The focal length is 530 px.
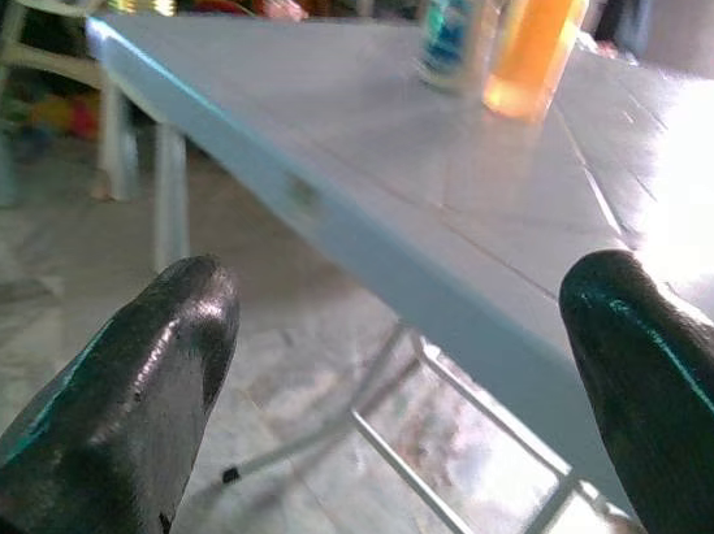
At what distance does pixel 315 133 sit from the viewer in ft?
1.20

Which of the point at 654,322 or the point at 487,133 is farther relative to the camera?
the point at 487,133

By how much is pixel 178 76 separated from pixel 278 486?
75.0 centimetres

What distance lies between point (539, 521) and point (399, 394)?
1.376 feet

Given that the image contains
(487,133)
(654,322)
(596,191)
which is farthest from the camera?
(487,133)

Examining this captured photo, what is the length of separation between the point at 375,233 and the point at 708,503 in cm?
22.3

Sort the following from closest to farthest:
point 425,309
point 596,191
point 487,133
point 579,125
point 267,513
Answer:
point 425,309
point 596,191
point 487,133
point 579,125
point 267,513

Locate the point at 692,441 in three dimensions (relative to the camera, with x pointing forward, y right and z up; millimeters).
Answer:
(67, 43, -22)

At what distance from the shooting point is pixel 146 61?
445 millimetres

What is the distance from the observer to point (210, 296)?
0.09m

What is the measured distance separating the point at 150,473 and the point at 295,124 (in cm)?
33.5

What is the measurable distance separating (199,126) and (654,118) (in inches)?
19.80

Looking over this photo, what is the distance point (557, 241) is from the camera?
0.966 feet

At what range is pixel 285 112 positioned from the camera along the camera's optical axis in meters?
0.39

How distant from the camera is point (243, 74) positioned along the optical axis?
44.8 centimetres

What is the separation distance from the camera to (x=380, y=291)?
0.29m

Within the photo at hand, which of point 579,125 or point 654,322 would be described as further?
point 579,125

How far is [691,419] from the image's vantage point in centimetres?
6.7

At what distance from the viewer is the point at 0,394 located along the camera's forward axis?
3.211ft

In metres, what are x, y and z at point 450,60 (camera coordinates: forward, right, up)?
(0.480, 0.086, 0.190)

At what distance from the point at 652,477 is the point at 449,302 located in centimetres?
17.8

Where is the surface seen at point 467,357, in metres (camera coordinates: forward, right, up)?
(0.251, 0.053, -0.043)

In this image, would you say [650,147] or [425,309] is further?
[650,147]
